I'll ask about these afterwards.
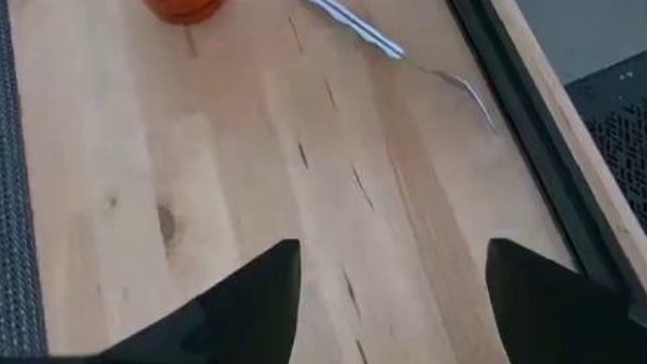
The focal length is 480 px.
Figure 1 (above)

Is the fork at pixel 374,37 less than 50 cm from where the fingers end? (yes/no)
Yes.
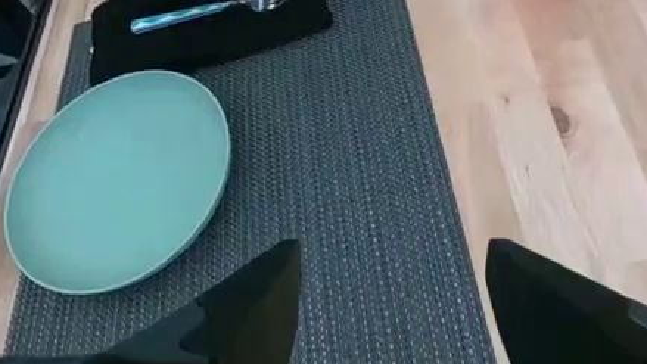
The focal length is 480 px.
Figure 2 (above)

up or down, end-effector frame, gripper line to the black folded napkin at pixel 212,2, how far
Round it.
Up by 5 cm.
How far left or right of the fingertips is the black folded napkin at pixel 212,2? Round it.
Left by 14 cm.
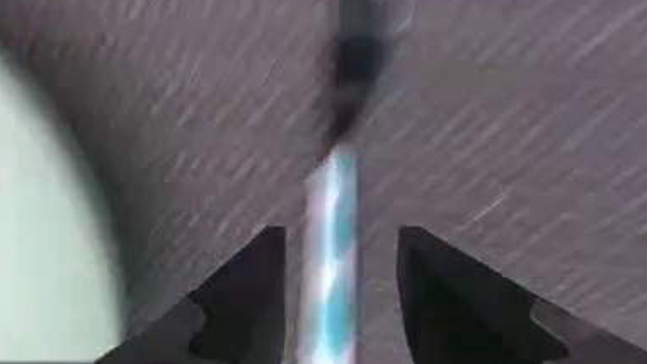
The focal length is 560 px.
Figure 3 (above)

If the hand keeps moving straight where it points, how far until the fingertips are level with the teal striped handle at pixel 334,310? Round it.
Roughly 5 cm.
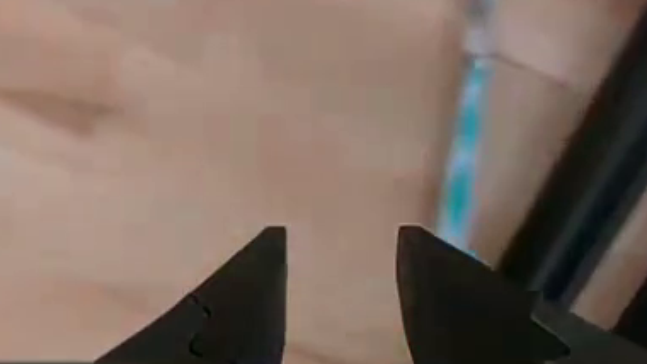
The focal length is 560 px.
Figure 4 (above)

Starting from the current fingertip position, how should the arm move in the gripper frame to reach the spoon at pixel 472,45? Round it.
Right by 5 cm / up by 2 cm / forward by 9 cm.
